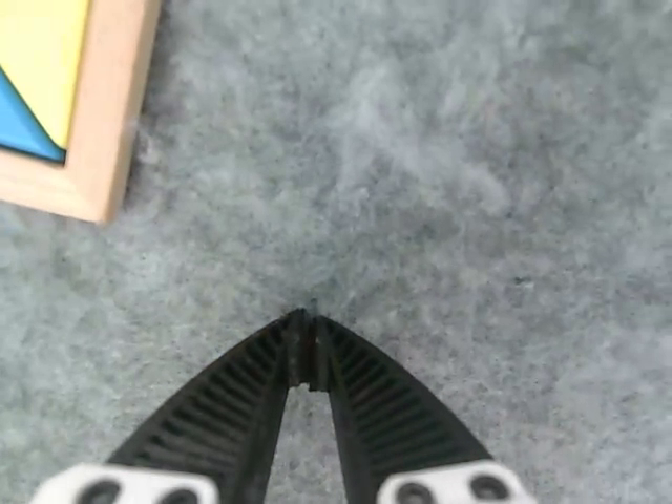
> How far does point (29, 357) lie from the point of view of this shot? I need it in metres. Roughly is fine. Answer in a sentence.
The z-distance from the camera to point (29, 357) is 0.12 m.
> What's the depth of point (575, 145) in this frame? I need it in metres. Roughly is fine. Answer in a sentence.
Point (575, 145) lies at roughly 0.11 m from the camera.
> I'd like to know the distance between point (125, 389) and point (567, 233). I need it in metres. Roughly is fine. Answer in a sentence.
The distance from point (125, 389) to point (567, 233) is 0.12 m.
